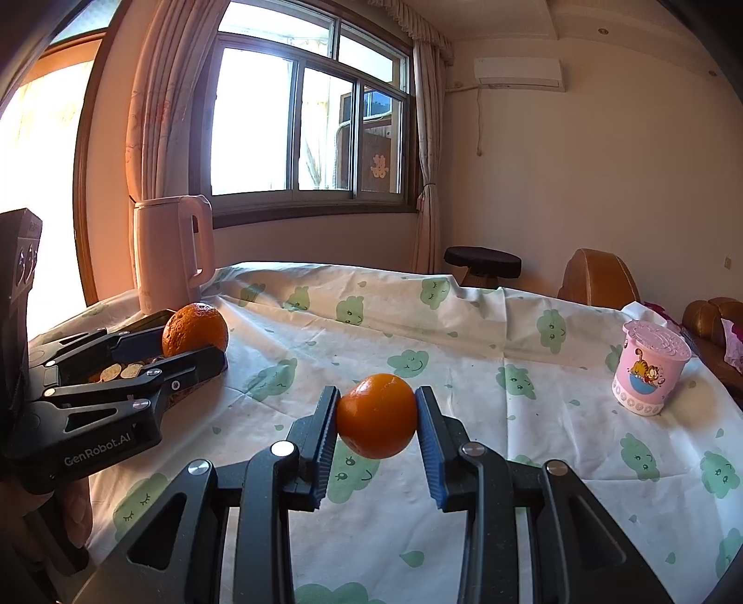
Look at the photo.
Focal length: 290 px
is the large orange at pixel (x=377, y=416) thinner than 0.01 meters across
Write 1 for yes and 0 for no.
0

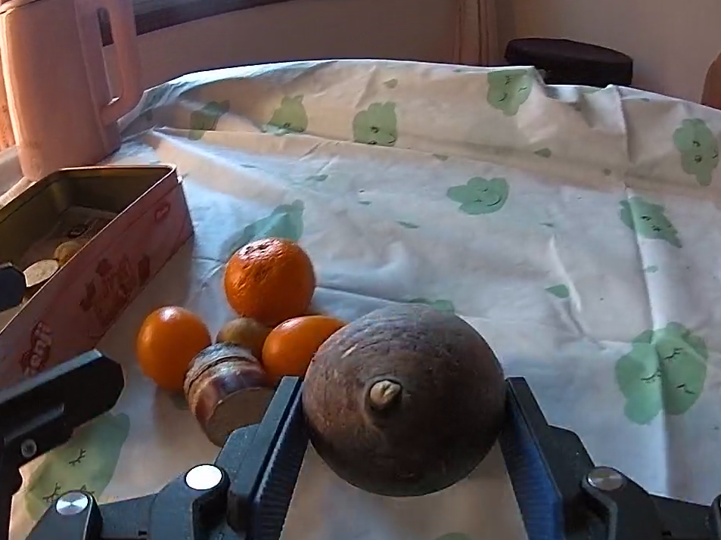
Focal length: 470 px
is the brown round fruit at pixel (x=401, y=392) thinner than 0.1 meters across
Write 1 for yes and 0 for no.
1

